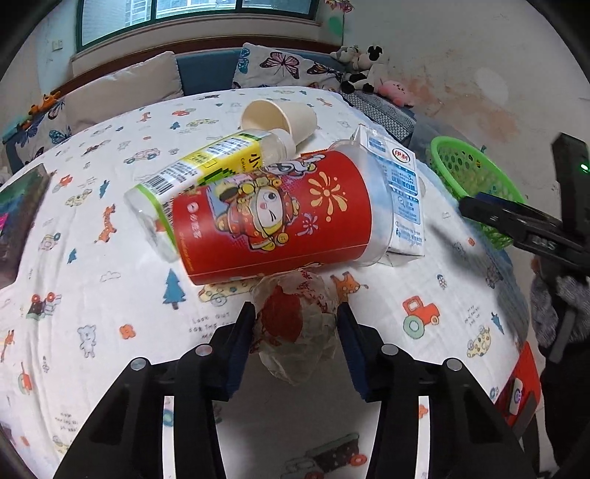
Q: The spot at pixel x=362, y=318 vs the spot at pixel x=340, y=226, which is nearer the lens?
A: The spot at pixel x=340, y=226.
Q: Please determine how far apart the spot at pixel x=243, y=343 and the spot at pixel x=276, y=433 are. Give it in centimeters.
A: About 7.3cm.
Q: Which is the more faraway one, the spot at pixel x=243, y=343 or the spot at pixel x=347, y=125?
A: The spot at pixel x=347, y=125.
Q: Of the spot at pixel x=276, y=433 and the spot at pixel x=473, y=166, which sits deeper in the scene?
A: The spot at pixel x=473, y=166.
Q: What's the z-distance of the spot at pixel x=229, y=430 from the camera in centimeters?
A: About 10.1cm.
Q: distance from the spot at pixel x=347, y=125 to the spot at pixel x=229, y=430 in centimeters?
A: About 43.6cm.
